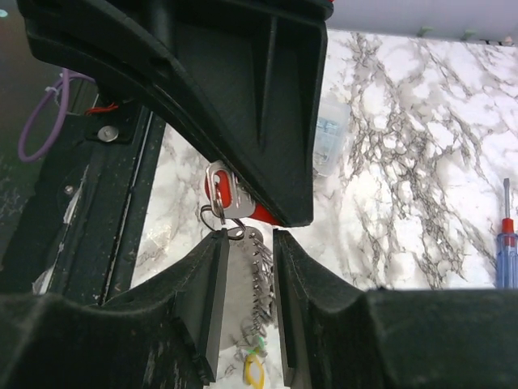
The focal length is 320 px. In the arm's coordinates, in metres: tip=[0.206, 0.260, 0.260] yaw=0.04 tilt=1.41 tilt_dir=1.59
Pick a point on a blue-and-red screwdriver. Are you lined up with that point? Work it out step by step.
Blue-and-red screwdriver: pixel (506, 238)
Where the gripper would land, going straight down: (249, 238)
Gap right in the image ≈ 0.360 m
Gap up in the image ≈ 0.106 m
Image right, in the arm's axes = (cos(yaw), sin(yaw)) = (cos(0.04), sin(0.04)) = (0.999, 0.040)
Image up, in the arm's axes = (-sin(yaw), cos(yaw)) = (-0.040, 0.999)
Move = gap right × image right + gap up × image up = 0.360 × (0.999, 0.040) + 0.106 × (-0.040, 0.999) = (0.355, 0.120) m
Target = tip + move = (0.206, 0.260) + (0.355, 0.120) = (0.561, 0.380) m
Length of the move = √(0.355² + 0.120²) = 0.375 m
Lined up (within 0.02 m)? 0.375 ≥ 0.02, so no
